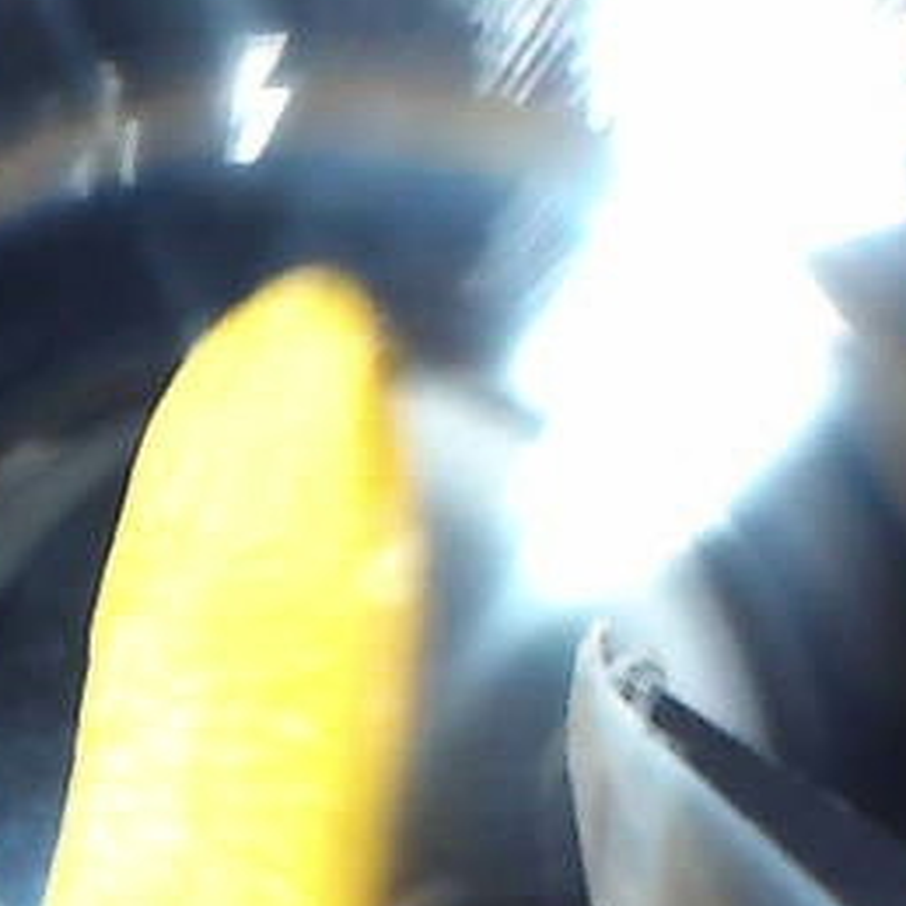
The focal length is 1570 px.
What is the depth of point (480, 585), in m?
0.211
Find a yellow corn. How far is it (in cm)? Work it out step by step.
Pixel: (246, 708)
Opposite edges: (77, 737), (401, 790)
Apparent span = sqrt((401 - 77)^2 + (790 - 737)^2) = 328 px
Real span: about 3.6 cm
Distance = focal length * real span / apparent span = 1570 * 3.6 / 328 = 17.2 cm
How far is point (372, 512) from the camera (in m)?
0.177
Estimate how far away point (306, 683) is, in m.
0.170
